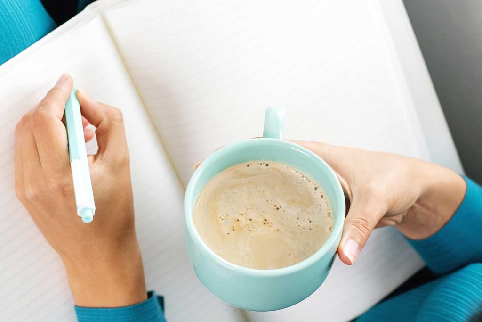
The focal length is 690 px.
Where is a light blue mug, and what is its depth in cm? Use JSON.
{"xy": [263, 280], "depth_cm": 41.9}
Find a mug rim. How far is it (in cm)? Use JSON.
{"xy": [256, 270], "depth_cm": 41.8}
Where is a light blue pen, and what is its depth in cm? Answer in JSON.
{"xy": [78, 159], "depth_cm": 48.0}
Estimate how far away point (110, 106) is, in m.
0.543
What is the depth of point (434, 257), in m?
0.623
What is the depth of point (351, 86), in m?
0.615
